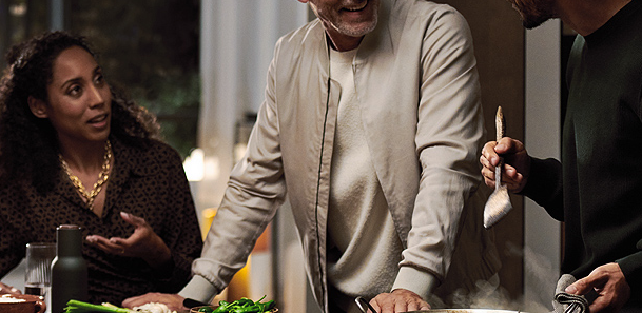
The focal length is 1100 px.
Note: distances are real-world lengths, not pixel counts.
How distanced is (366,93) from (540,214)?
105 cm

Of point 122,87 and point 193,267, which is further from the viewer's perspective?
point 122,87

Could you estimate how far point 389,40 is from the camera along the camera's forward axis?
238 cm

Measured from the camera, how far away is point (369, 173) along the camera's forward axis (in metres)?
2.35

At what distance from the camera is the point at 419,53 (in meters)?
2.33

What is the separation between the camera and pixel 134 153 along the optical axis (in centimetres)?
276

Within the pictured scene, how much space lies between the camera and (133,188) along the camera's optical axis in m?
2.70

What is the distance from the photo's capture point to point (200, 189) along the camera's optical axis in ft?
16.7

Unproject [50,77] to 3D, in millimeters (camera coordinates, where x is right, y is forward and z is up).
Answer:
(-663, 2689, 194)

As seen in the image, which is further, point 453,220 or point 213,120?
point 213,120

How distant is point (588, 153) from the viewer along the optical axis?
68.7 inches

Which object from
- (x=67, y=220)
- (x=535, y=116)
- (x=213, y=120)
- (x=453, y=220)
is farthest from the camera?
(x=213, y=120)

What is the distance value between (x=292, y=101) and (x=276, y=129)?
0.09 meters

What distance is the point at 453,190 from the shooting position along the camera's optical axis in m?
2.16

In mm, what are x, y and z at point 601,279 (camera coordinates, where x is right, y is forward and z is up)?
(390, 1535, -172)

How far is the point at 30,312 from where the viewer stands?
2096 millimetres

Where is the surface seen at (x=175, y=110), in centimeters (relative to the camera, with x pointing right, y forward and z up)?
(-92, 699, 29)

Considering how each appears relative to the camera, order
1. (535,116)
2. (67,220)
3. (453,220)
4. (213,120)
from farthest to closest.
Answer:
(213,120)
(535,116)
(67,220)
(453,220)

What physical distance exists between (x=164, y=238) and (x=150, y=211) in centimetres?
9

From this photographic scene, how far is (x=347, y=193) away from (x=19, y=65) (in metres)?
0.95

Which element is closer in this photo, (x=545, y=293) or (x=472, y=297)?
(x=472, y=297)

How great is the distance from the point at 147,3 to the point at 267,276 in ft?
8.75

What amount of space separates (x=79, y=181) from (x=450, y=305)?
97 centimetres
